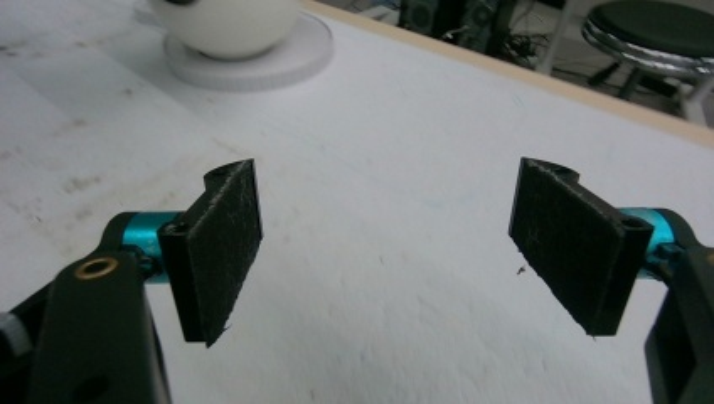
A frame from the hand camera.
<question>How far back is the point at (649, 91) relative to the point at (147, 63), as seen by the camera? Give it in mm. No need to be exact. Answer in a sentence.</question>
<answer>Relative to the point at (147, 63), the point at (649, 91) is further back by 1264 millimeters.</answer>
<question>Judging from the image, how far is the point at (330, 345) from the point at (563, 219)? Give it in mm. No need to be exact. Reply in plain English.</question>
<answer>Straight-line distance, the point at (330, 345) to the point at (563, 219): 125 millimeters.</answer>
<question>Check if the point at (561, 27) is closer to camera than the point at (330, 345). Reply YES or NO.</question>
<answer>NO</answer>
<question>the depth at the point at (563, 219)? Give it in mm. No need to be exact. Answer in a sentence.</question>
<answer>The picture puts the point at (563, 219) at a depth of 90 millimeters.</answer>
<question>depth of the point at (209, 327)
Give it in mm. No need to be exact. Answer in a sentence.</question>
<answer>From the viewpoint of this photo, the point at (209, 327) is 77 millimeters away.</answer>
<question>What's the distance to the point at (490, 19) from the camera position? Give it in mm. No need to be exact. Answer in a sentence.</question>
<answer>The point at (490, 19) sits 1485 millimeters from the camera.</answer>
